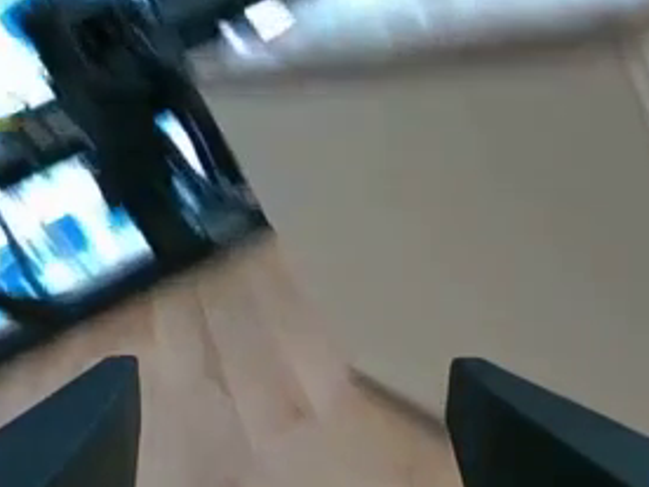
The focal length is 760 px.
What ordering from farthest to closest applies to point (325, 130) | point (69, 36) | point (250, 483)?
1. point (69, 36)
2. point (250, 483)
3. point (325, 130)

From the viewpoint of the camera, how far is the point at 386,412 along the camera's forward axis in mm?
424

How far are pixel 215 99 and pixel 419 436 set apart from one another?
0.198 metres

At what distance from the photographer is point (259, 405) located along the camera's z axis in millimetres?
481

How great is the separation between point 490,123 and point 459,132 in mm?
14

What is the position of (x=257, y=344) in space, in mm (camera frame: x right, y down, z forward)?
(-51, 74, 556)

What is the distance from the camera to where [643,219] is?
195 mm

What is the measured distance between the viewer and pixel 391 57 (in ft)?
0.757

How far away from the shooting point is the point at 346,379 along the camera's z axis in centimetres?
46.8

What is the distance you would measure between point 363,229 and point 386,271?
0.072 feet

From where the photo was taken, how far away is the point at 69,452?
7.0 cm

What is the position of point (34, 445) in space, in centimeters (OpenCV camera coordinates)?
(-2.9, 2.0, 7.2)

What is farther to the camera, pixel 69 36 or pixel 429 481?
pixel 69 36

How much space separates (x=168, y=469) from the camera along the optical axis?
17.86 inches

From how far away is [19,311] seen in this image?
739mm

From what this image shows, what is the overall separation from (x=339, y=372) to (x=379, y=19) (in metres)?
0.284

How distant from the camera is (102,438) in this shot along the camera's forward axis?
80 mm

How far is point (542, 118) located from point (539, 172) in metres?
0.018

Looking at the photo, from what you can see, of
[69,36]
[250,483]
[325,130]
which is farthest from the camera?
[69,36]

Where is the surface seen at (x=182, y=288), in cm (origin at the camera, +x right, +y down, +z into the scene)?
(-14.0, 4.3, 72.7)

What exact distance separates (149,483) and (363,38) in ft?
1.038

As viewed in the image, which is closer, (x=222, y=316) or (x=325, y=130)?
(x=325, y=130)
